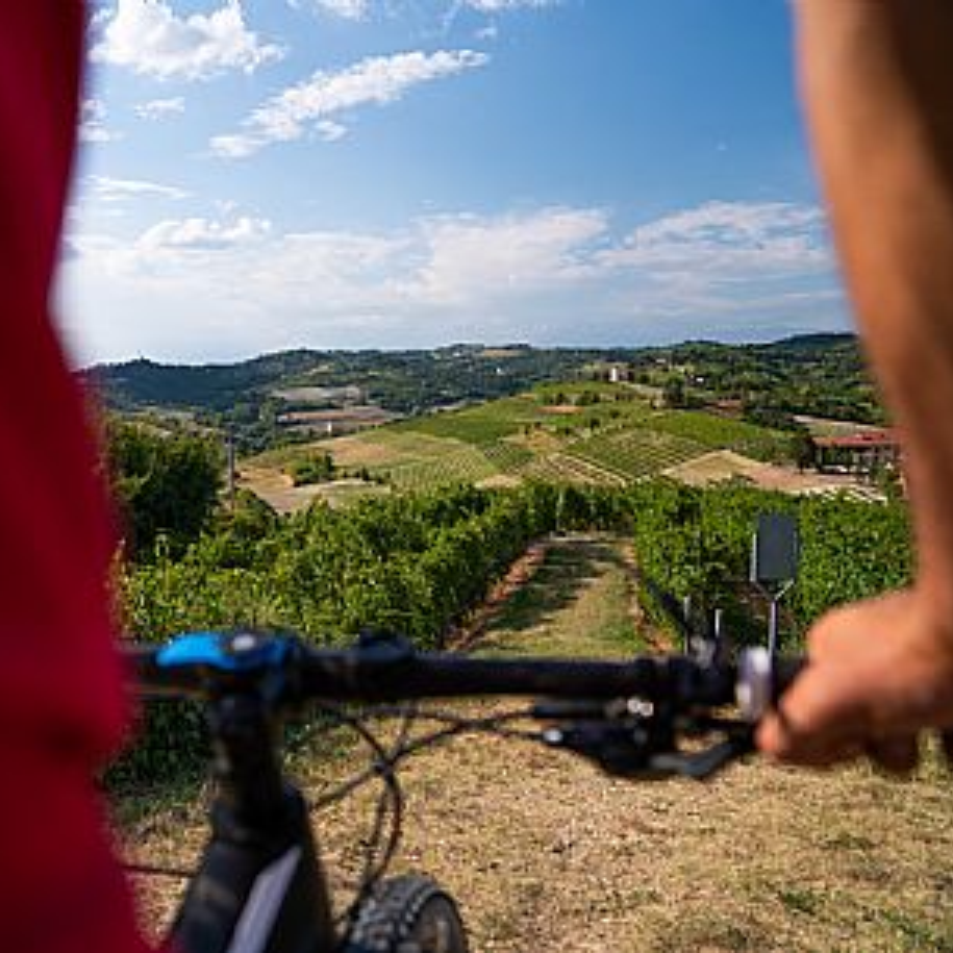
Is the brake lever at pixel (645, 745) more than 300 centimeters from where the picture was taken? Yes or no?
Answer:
No.
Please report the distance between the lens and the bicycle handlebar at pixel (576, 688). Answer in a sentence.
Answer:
Its depth is about 125 centimeters.
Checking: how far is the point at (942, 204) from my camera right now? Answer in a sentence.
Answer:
Its depth is about 121 centimeters.
